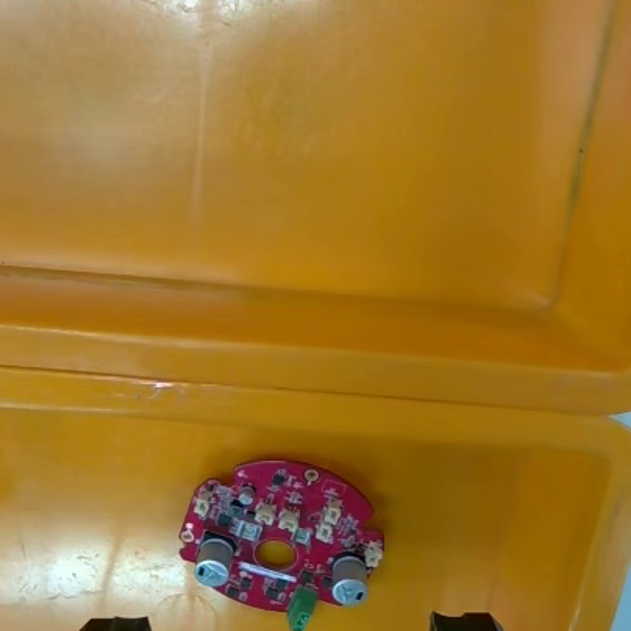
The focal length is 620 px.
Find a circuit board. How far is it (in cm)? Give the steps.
Pixel: (308, 522)
Endpoints: (191, 505), (376, 567)
Size in the image = √((376 − 191)² + (567 − 505)²) = 195 px
Physical size ≈ 9.0 cm
Depth = focal length × physical size ÷ size in the image = 620 × 9.0 ÷ 195 = 28.6 cm
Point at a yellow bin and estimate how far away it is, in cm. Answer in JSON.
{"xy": [433, 192], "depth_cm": 24.8}
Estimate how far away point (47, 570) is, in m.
0.302
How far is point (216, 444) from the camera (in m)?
0.280
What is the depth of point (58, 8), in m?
0.228
